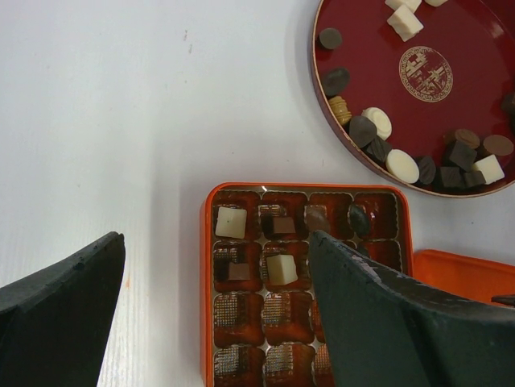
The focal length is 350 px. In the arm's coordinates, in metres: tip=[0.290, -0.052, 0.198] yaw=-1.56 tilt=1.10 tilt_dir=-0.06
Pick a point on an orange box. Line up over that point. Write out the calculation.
Orange box: at (268, 201)
Going straight down, the gripper lands at: (191, 255)
Gap right in the image: about 0.068 m
Gap up in the image: about 0.047 m
Image right, in the arm's axes = (cos(yaw), sin(yaw)) = (cos(-1.56), sin(-1.56)) = (0.011, -1.000)
Image up, in the arm's axes = (-sin(yaw), cos(yaw)) = (1.000, 0.011)
Move = gap right * image right + gap up * image up = 0.068 * (0.011, -1.000) + 0.047 * (1.000, 0.011) = (0.048, -0.067) m
Target = tip + move = (0.290, -0.052) + (0.048, -0.067) = (0.338, -0.119) m
Distance to move = sqrt(0.048^2 + (-0.067)^2) = 0.082 m
Lined up before the move (within 0.02 m)? 0.082 >= 0.02, so no
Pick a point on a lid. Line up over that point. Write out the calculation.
Lid: at (476, 278)
Going straight down, the gripper lands at: (191, 255)
Gap right in the image: about 0.305 m
Gap up in the image: about -0.025 m
Image right, in the arm's axes = (cos(yaw), sin(yaw)) = (cos(-1.56), sin(-1.56)) = (0.011, -1.000)
Image up, in the arm's axes = (-sin(yaw), cos(yaw)) = (1.000, 0.011)
Move = gap right * image right + gap up * image up = 0.305 * (0.011, -1.000) + (-0.025) * (1.000, 0.011) = (-0.022, -0.305) m
Target = tip + move = (0.290, -0.052) + (-0.022, -0.305) = (0.268, -0.357) m
Distance to move = sqrt((-0.022)^2 + (-0.305)^2) = 0.306 m
Lined up before the move (within 0.02 m)? 0.306 >= 0.02, so no
